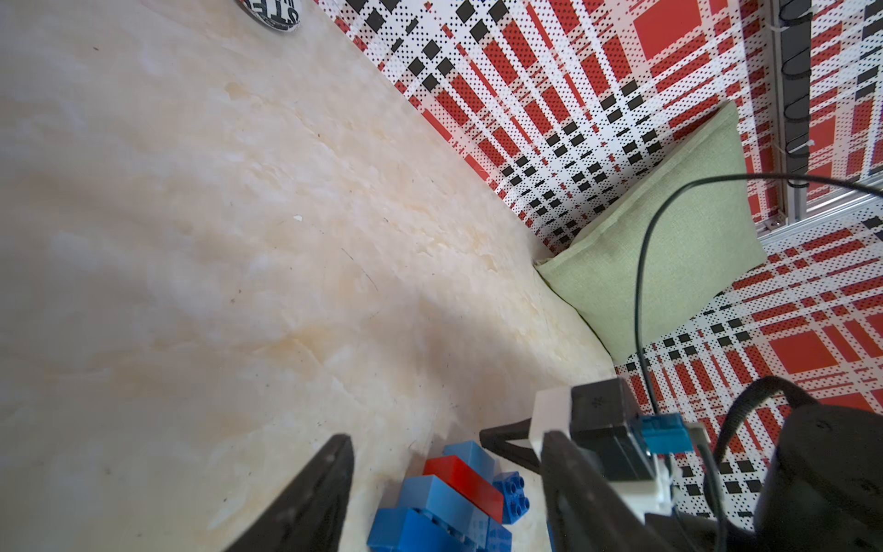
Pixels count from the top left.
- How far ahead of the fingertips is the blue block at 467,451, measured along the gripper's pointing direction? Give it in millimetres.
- About 101 millimetres along the axis.
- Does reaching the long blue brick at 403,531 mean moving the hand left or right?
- Should be left.
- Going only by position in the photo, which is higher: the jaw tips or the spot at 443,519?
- The jaw tips are higher in the photo.
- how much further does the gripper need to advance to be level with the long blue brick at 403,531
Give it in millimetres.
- 37 millimetres from the fingertips.
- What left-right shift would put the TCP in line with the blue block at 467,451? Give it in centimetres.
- Best guess: 1.7 centimetres right.
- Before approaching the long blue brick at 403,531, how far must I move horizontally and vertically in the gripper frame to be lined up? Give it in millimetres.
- It's 26 millimetres left and 123 millimetres down.
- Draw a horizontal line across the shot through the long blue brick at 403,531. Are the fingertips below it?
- No.
